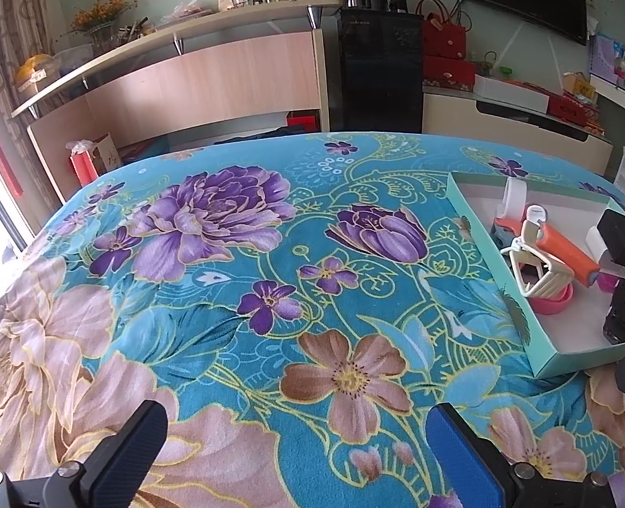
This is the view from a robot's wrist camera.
Is the gap between the camera and point (226, 102) smaller than 300 cm? Answer yes or no. Yes
Can you estimate how far point (520, 303) is from point (209, 421) (cm)? Answer in a sentence. Measured point to point, point (209, 421) and point (520, 303) are 21.2 cm apart.
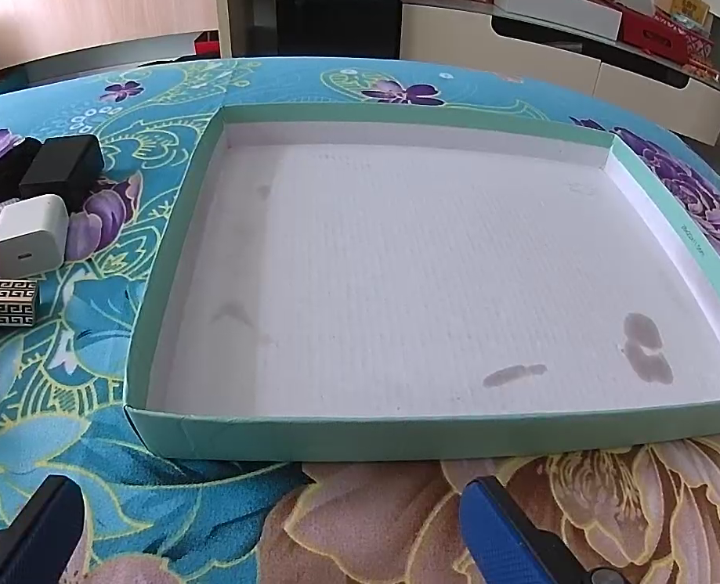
Is the gap between the camera and point (616, 78) smaller than 200 cm? Answer yes or no. Yes
Can you estimate how far point (642, 554) is from point (278, 319) (cm)? Answer in a sentence. Measured point to point, point (278, 319) and point (642, 554) are 17.4 cm apart.
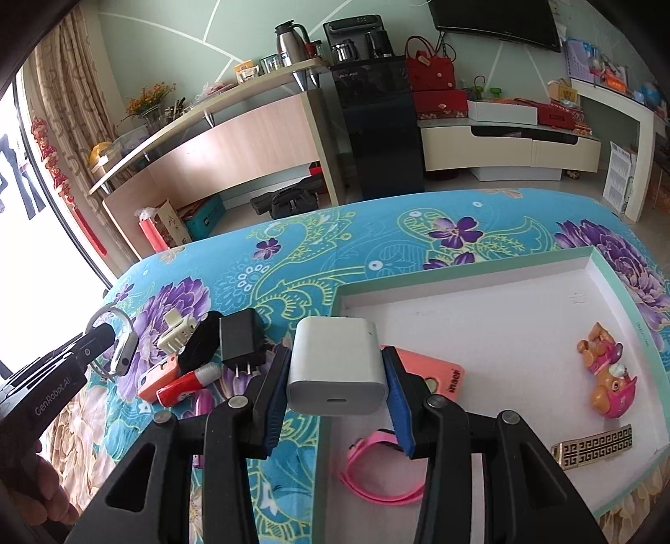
Is the gap between the camera and point (268, 255) smaller than 80 cm? Answer yes or no. Yes
Can you estimate how far point (129, 304) is from point (234, 419) (cm)? Answer in a sentence. Measured point to point, point (234, 419) and point (129, 304) are 47.0 cm apart.
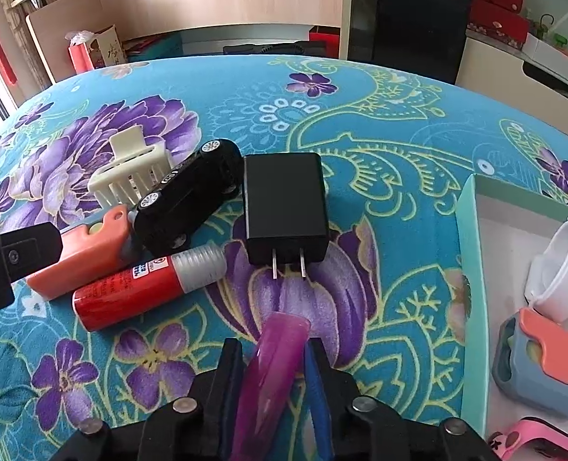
Is the gap between the camera and point (418, 307) smaller than 5.5 cm? Answer yes or no. No
Can you estimate how far point (418, 307) is from point (219, 288) (cm)? Answer in a sentence. Measured point to point, point (219, 288) and point (418, 307) are 9.5 cm apart.
